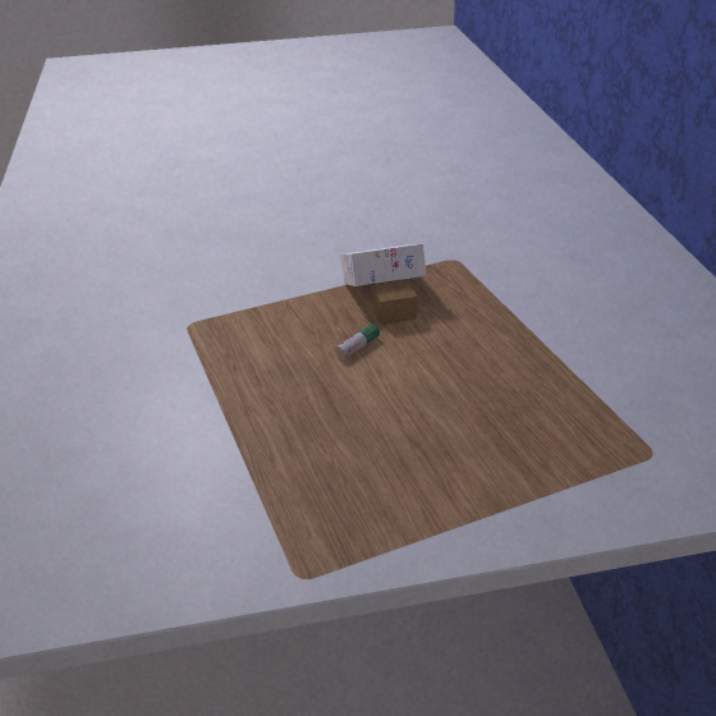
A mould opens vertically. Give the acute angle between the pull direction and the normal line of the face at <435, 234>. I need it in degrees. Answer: 0
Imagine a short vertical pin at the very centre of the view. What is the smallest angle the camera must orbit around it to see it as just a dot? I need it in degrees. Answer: 53
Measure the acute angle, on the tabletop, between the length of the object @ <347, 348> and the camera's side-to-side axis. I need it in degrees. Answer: 47
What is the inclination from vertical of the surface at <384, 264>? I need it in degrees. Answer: 30
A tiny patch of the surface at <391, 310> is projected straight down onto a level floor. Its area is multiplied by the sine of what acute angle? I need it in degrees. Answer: 0
